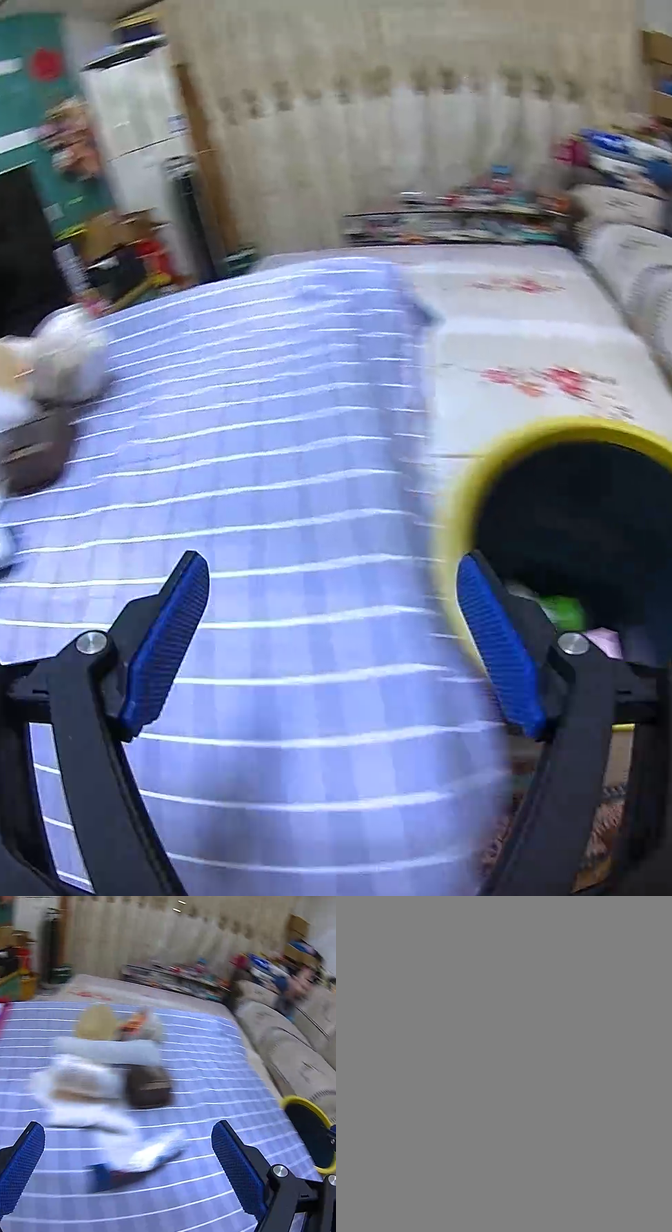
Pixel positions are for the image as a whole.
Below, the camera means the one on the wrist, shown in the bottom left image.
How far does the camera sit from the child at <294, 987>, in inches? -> around 82.8 in
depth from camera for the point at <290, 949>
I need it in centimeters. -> around 215.8 cm
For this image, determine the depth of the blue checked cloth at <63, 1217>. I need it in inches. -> around 5.9 in
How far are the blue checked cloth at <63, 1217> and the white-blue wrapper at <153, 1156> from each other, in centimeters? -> around 12.0 cm
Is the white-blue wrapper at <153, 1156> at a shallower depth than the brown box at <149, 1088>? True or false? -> true
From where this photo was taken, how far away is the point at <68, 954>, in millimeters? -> around 2399 mm
